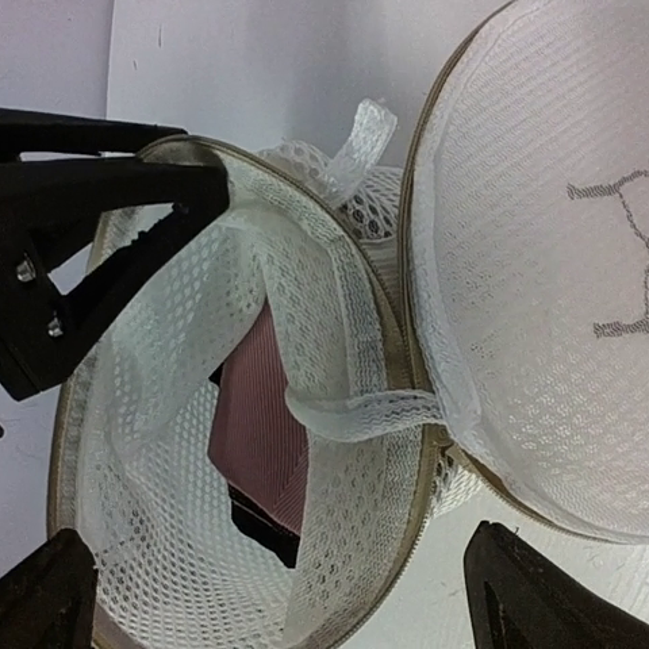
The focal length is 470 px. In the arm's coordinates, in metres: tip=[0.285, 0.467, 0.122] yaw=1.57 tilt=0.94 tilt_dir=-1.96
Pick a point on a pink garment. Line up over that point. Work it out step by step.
Pink garment: at (257, 449)
Where the gripper would land: (367, 515)
Offset right in the image ≈ -0.069 m
Offset up in the image ≈ -0.009 m, ignoring height (the point only appears above the landing spot because of the viewpoint)
Image right, in the arm's axes = (cos(yaw), sin(yaw)) = (cos(1.57), sin(1.57)) = (0.001, 1.000)
Image up, in the arm's axes = (-sin(yaw), cos(yaw)) = (-1.000, 0.001)
Move = offset right · image right + offset up · image up = -0.069 · (0.001, 1.000) + (-0.009) · (-1.000, 0.001) = (0.009, -0.069) m
Target = tip + move = (0.285, 0.467) + (0.009, -0.069) = (0.294, 0.398) m
Length of the move = √(0.009² + (-0.069)²) = 0.070 m
Lined up before moving (within 0.02 m)? 0.070 ≥ 0.02, so no
